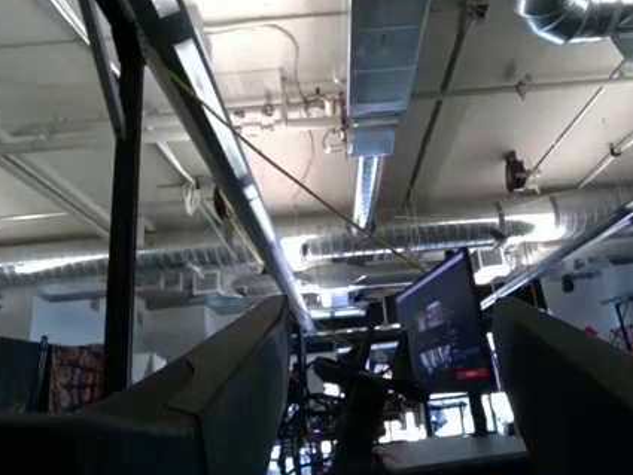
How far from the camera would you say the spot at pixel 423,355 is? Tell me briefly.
Estimated at 1.52m.
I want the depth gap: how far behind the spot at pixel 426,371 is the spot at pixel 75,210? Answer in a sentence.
It's 2.60m deeper.
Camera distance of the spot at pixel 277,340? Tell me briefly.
Roughly 0.09m from the viewpoint.
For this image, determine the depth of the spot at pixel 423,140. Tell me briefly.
3.91m or so.
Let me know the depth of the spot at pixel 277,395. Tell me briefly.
About 0.09m.
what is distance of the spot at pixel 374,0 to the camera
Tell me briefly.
2.09m, roughly.
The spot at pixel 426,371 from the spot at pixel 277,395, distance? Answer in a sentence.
That's roughly 1.50m.
